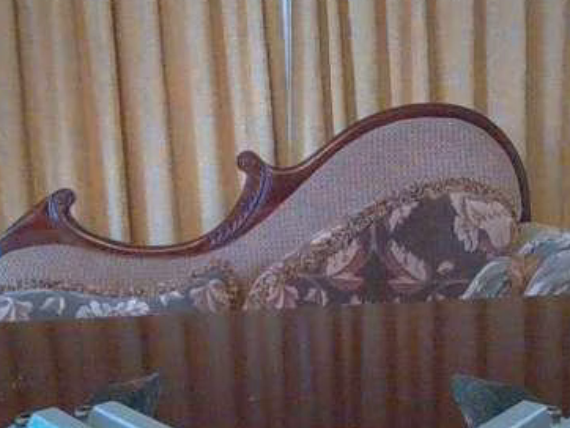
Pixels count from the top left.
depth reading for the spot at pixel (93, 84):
2.3 metres
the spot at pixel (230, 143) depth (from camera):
2.3 metres
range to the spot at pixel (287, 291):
1.5 metres
